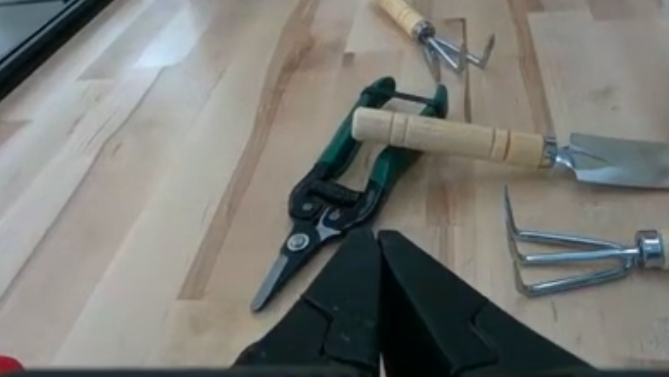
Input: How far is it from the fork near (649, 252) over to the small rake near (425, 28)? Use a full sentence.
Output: The direct distance between the fork near (649, 252) and the small rake near (425, 28) works out to 0.228 m.
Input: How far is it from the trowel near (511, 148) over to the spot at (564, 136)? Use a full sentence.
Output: The direct distance between the trowel near (511, 148) and the spot at (564, 136) works out to 0.047 m.
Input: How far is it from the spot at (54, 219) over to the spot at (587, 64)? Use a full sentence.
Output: The direct distance between the spot at (54, 219) and the spot at (587, 64) works out to 0.333 m.
